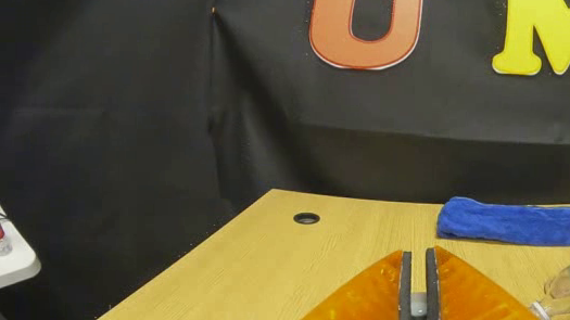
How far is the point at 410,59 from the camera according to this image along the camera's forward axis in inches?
26.10

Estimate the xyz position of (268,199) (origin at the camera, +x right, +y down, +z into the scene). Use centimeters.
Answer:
(-4.0, 10.0, 79.3)

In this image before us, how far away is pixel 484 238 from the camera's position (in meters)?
0.515

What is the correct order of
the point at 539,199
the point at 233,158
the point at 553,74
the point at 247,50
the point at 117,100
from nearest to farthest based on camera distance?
the point at 553,74, the point at 539,199, the point at 117,100, the point at 247,50, the point at 233,158

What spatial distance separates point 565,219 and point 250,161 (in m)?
0.745

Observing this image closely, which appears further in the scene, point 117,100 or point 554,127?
point 117,100

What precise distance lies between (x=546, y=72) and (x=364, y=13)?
43.3 centimetres

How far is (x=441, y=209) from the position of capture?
0.621 metres

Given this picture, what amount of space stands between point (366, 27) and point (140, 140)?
1.987 feet

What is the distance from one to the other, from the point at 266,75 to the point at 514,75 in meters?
0.566

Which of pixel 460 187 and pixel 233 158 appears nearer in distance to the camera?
pixel 460 187

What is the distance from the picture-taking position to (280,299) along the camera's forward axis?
43.2cm

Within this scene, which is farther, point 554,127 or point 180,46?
point 180,46

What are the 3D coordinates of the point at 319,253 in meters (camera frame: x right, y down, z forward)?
(0.047, 0.173, 0.552)

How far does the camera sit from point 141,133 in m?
0.786

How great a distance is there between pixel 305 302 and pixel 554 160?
569 millimetres

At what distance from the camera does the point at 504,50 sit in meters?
0.560

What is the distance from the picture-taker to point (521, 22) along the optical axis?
526 mm

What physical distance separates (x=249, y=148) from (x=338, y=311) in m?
0.818

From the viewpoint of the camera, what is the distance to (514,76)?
0.559 metres

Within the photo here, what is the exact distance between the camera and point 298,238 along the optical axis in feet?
1.993

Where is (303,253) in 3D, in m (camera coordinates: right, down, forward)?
(0.021, 0.172, 0.553)

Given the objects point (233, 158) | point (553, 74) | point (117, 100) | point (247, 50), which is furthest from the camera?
point (233, 158)
